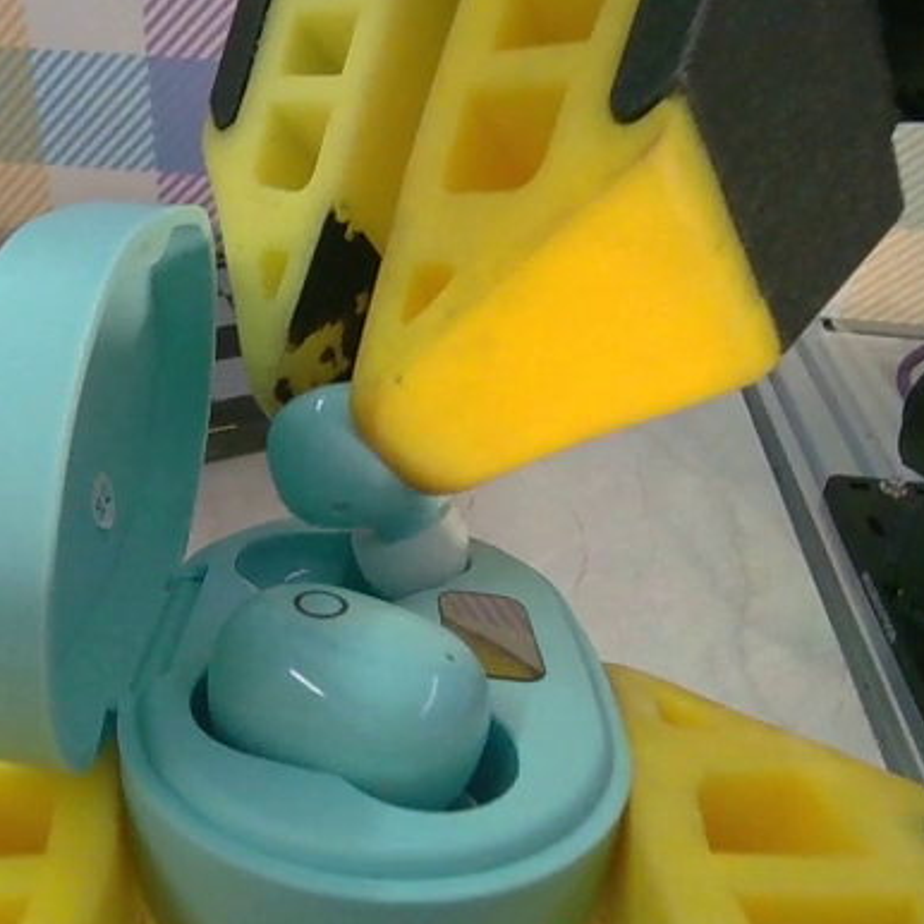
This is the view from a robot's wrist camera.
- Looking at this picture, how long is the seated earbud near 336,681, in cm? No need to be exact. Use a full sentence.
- The overall length of the seated earbud near 336,681 works out to 2 cm.
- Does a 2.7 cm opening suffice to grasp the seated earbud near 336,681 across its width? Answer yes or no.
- Yes
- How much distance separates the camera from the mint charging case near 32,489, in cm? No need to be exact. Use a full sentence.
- Measured from the camera, the mint charging case near 32,489 is 5 cm away.
